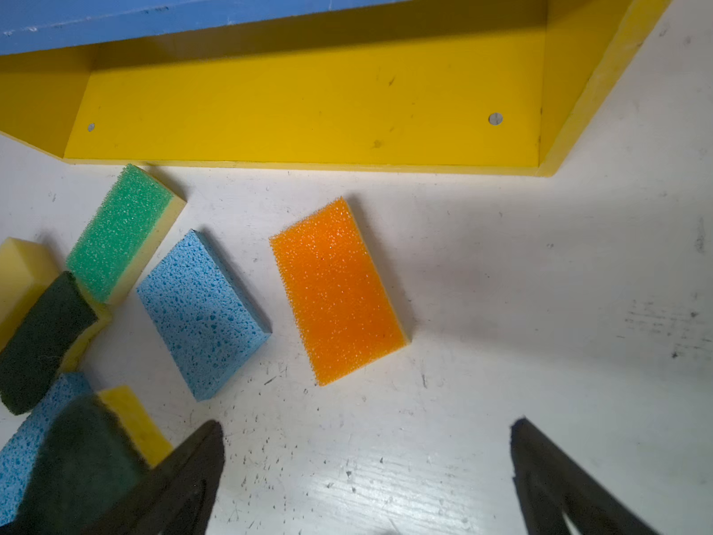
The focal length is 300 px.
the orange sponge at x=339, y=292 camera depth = 22.1 cm
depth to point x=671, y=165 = 18.8 cm
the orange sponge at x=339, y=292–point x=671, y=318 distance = 20.9 cm
